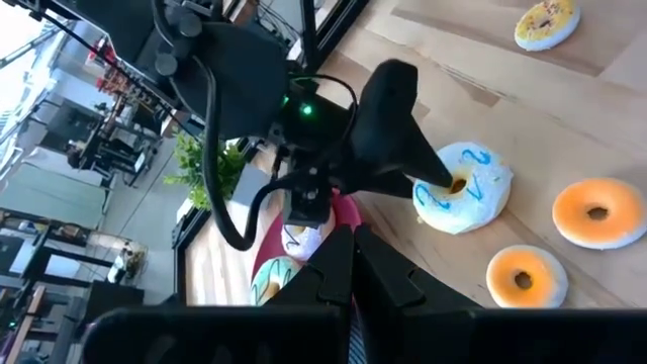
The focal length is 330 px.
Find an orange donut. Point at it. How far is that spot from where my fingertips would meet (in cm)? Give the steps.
Where the fingertips would meet: pixel (356, 242), depth ≈ 11.0 cm
Orange donut: pixel (598, 206), depth ≈ 21.5 cm
Forward = object depth - fingertip depth = 21.5 - 11.0 = 10.5 cm
Right of the fingertips ≈ 17.1 cm
Down from the fingertips ≈ -0.5 cm
Distance = √(forward² + right² + down²) = √(10.5² + 17.1² + (-0.5)²) = 20.1 cm
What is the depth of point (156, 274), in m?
3.495
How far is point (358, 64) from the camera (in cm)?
53.2
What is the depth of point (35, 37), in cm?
441.3
